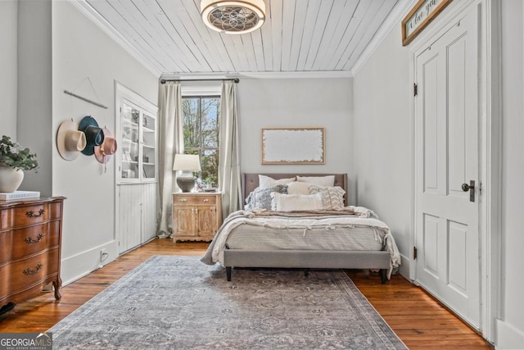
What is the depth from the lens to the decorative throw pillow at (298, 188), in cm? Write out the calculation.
Edge pixels: (287, 187), (309, 188)
Actual span across the view ~ 31.9 cm
Span in the image = sqrt((309 - 287)**2 + (188 - 187)**2) = 22 px
Focal length ~ 300 px
Depth = focal length * actual span / span in the image = 300 * 31.9 / 22 = 435.0 cm
